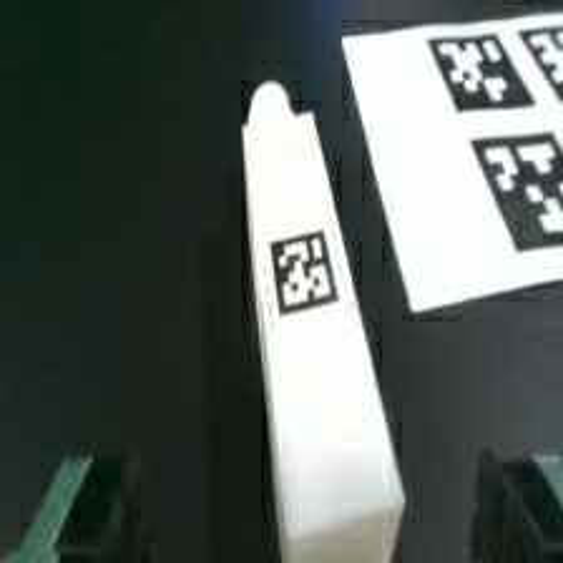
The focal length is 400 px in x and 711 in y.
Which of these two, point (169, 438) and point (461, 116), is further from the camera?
point (461, 116)

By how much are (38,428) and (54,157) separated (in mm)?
99

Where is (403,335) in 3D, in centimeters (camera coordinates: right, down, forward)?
(4.7, 1.3, 16.0)

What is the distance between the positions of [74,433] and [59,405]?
1.0 centimetres

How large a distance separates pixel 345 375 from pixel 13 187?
181 millimetres

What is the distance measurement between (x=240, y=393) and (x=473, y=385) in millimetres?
88

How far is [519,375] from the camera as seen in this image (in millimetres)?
151

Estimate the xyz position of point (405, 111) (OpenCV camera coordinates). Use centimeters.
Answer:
(6.7, -5.2, 22.2)

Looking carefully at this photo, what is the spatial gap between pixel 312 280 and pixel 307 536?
1.93 inches

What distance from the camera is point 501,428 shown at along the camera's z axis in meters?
0.143

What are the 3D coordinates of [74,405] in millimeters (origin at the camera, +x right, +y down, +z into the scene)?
(-79, 27, 149)

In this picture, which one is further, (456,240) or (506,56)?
(506,56)

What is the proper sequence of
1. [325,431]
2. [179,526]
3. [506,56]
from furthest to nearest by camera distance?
[506,56] > [179,526] > [325,431]

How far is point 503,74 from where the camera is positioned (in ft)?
0.775

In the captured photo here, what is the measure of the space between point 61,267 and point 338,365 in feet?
0.431

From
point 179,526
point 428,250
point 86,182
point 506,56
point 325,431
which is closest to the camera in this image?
point 325,431

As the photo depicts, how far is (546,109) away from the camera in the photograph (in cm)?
22.1

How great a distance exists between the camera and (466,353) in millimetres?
156

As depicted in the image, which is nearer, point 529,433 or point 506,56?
point 529,433

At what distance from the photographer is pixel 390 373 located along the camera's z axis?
0.152 metres

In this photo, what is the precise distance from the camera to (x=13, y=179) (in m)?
0.203

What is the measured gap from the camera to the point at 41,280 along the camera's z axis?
6.88 inches

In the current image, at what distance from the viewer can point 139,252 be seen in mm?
181
